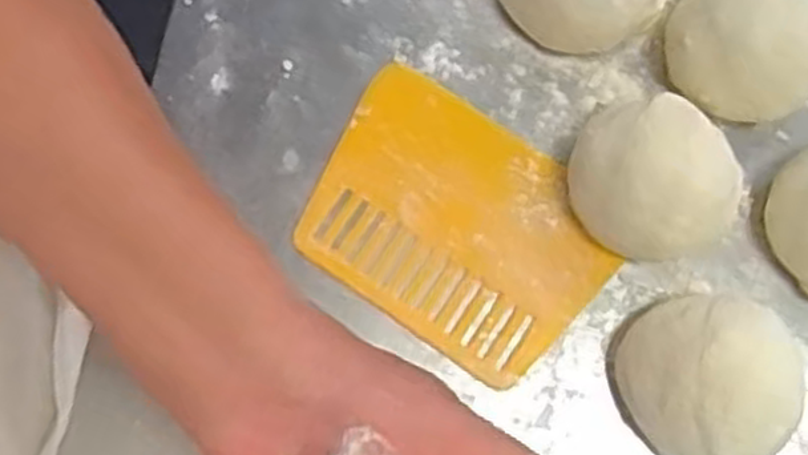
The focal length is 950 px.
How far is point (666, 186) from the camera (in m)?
0.46
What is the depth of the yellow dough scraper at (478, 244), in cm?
49.9
